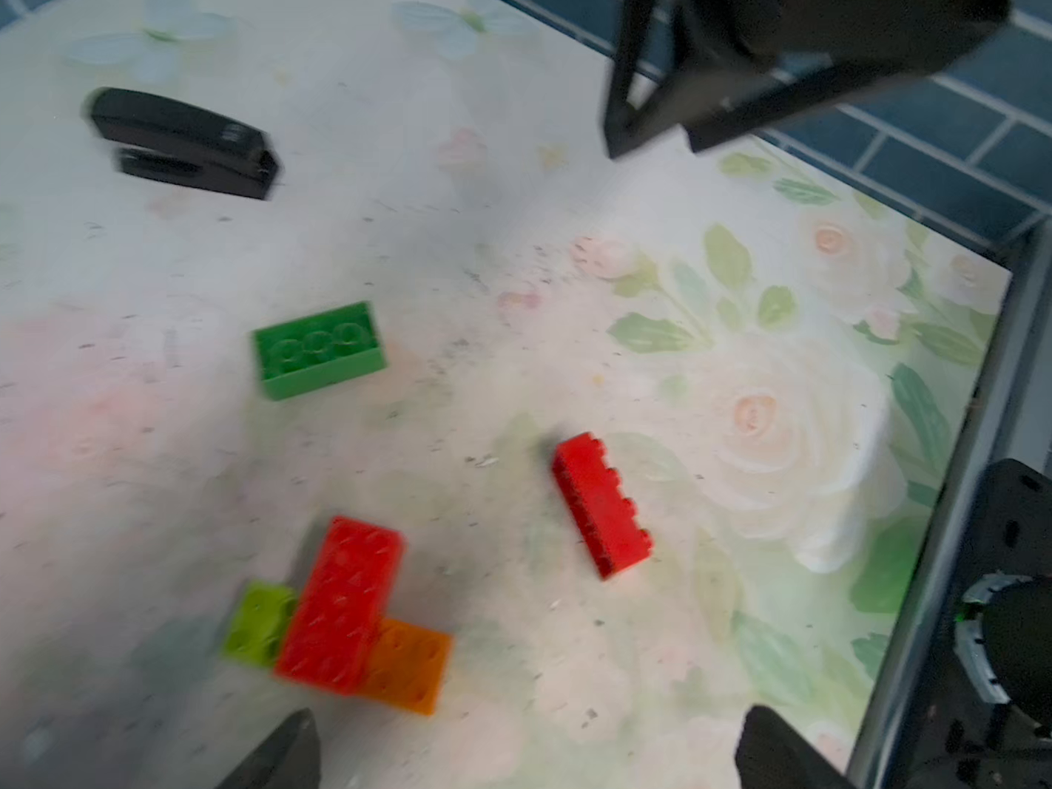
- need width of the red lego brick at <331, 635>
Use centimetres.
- 3.4 centimetres
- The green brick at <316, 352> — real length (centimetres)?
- 6.1 centimetres
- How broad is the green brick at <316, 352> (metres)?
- 0.037 metres
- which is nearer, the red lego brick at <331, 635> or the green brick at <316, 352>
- the red lego brick
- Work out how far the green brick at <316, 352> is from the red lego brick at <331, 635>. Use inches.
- 5.4 inches
